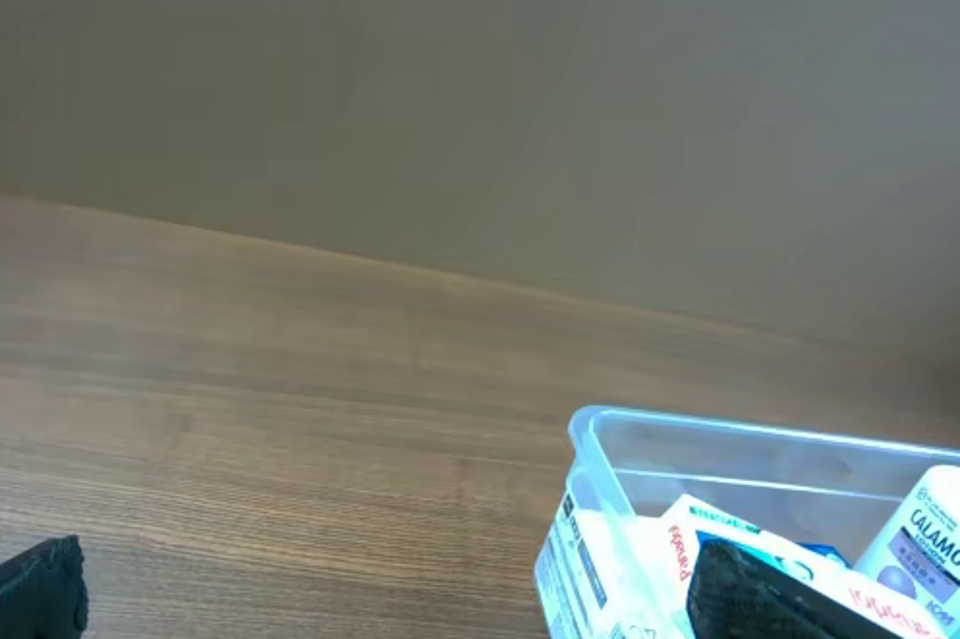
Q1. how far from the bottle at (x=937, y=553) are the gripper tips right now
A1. About 32.5 cm.

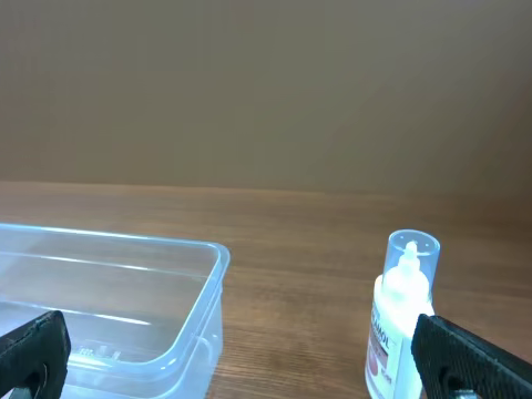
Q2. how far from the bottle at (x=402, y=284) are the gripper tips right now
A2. About 16.2 cm.

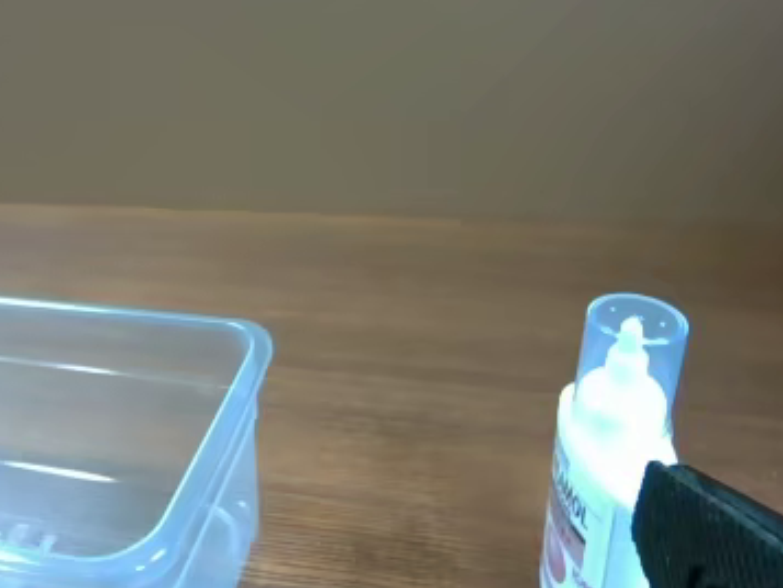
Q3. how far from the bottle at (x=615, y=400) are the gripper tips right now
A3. About 16.2 cm.

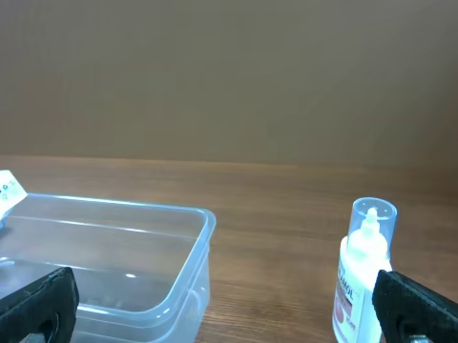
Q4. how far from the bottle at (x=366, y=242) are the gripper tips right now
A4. About 16.2 cm.

